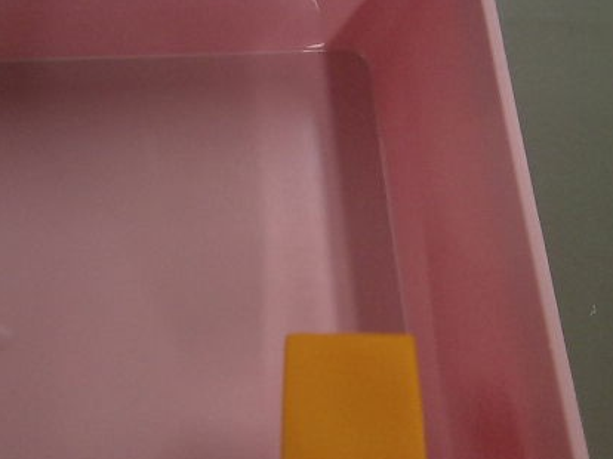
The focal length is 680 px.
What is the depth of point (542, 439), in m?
0.18
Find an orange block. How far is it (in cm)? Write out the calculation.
Position in the image: (354, 439)
Opposite edges: (283, 425), (422, 425)
Span in pixels = 422 − 283 = 139 px
Real span ≈ 2.9 cm
Distance = focal length × real span / span in pixels = 680 × 2.9 / 139 = 14.2 cm
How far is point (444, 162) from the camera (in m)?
0.23
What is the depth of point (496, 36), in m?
0.20
